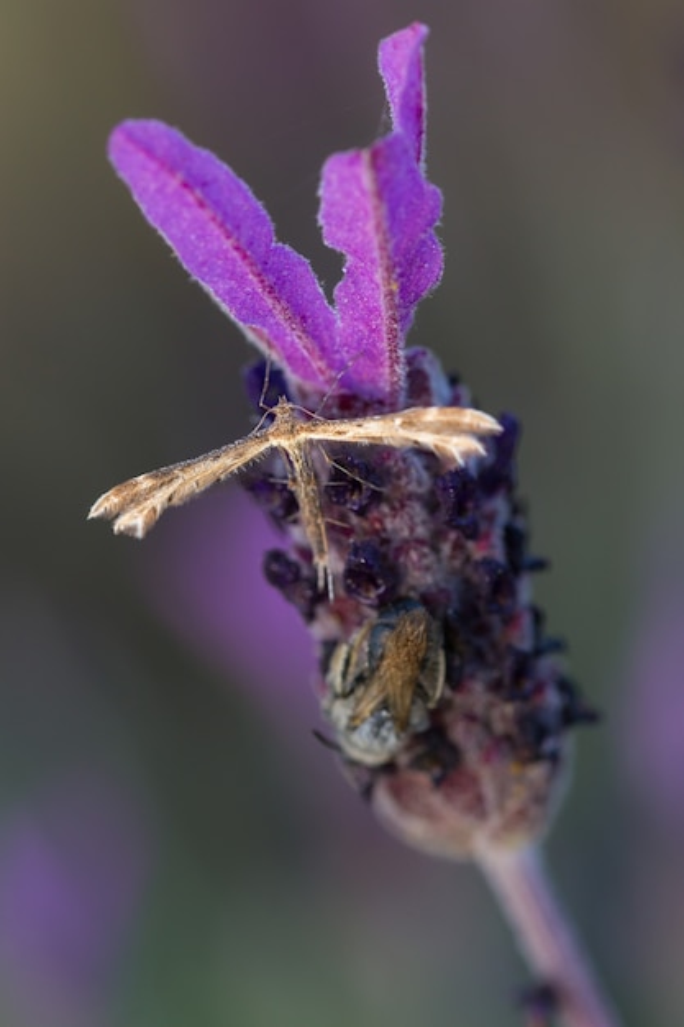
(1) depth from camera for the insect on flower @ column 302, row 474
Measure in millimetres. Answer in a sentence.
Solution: In this image, the depth of the insect on flower @ column 302, row 474 is roughly 87 millimetres.
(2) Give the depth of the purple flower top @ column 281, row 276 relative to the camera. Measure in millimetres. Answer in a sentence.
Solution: The purple flower top @ column 281, row 276 sits 83 millimetres from the camera.
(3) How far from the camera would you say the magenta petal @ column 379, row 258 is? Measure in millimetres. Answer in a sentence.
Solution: The scene depth at the magenta petal @ column 379, row 258 is 80 millimetres.
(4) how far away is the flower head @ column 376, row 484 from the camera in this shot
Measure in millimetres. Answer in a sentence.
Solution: From the lens, the flower head @ column 376, row 484 is about 87 millimetres away.
